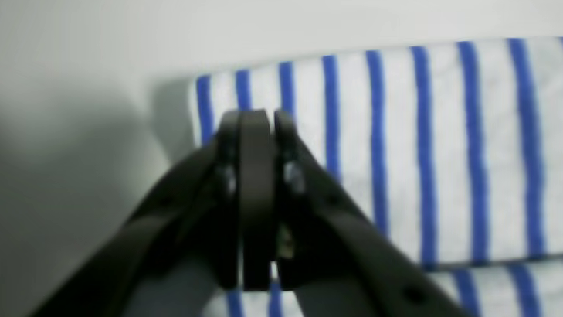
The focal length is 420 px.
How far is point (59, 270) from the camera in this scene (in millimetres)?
214

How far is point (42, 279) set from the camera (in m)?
0.216

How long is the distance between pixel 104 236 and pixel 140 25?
10.7 centimetres

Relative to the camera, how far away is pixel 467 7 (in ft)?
0.574

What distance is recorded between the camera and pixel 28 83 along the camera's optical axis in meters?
0.215

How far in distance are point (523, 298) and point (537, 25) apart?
4.25 inches

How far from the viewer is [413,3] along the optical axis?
7.03 inches

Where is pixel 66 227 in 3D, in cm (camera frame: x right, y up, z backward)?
(-11.3, -3.6, -21.3)

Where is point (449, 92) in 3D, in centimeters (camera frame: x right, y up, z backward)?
(6.8, 2.7, -17.7)

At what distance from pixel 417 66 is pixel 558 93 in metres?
0.054

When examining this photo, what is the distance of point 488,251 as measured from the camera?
17.8 cm

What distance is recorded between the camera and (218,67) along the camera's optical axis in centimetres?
19.5

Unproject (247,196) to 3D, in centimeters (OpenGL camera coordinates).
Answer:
(-0.8, -0.9, -9.5)

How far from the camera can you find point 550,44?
0.170 metres

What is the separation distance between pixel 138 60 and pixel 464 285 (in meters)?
0.178

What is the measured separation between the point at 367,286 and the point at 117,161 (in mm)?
170

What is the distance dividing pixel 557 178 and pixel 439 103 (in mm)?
53

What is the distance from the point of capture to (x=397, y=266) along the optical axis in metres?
0.071
